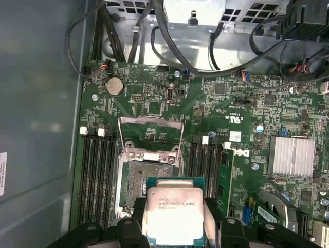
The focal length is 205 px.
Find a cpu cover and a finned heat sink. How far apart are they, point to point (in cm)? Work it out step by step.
Cpu cover: pixel (152, 120), depth ~ 23.9 cm
Finned heat sink: pixel (292, 154), depth ~ 22.4 cm
Gap in the image plane ~ 16.0 cm
Depth gap = 23.9 - 22.4 = 1.5 cm
Straight-line distance = sqrt(gap in the image plane**2 + depth gap**2) = sqrt(16.0**2 + 1.5**2) = 16.1 cm
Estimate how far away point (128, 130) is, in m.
0.24
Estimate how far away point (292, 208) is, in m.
0.17
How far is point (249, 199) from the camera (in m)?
0.23
